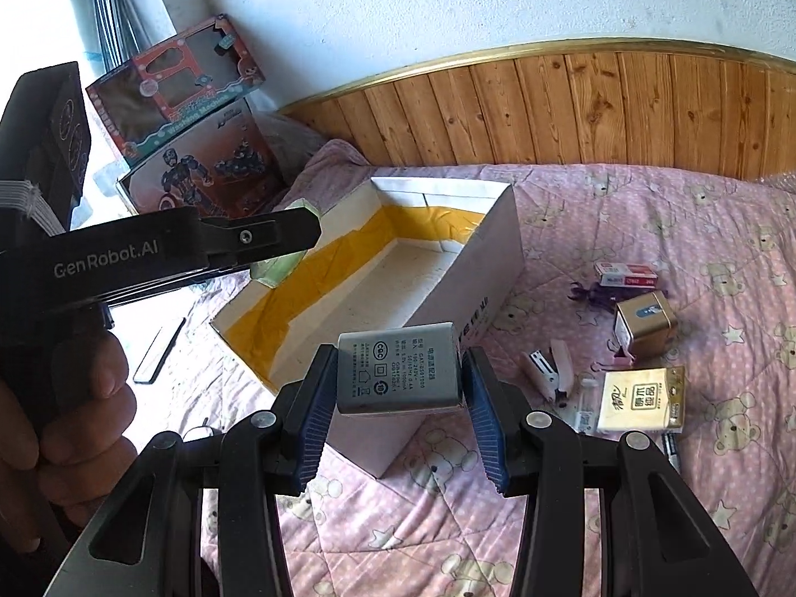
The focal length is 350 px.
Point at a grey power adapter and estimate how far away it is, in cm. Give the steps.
Pixel: (398, 370)
Edge pixels: (395, 328), (400, 412)
Size in pixels = sqrt((400 - 395)**2 + (412 - 328)**2) = 84 px
True size ~ 2.9 cm
Distance = focal length * true size / size in pixels = 350 * 2.9 / 84 = 12.1 cm
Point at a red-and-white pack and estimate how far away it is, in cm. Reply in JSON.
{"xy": [625, 273], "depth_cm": 31.4}
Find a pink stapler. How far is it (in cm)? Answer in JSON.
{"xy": [552, 374], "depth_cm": 27.8}
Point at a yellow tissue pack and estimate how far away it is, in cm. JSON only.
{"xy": [642, 401], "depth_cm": 20.8}
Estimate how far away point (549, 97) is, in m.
0.512
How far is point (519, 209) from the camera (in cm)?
52.0
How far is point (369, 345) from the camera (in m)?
0.119
